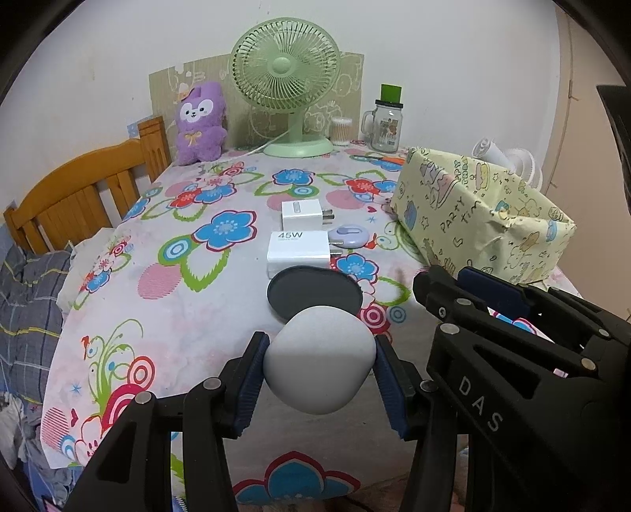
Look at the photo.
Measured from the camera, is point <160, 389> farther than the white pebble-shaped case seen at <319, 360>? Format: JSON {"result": true}
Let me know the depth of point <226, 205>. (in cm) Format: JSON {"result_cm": 32.9}
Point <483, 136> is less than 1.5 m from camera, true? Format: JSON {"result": true}
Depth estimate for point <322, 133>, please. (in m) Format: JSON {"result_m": 0.619}
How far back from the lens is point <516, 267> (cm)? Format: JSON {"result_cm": 17.9}
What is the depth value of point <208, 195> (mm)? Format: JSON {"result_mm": 358}
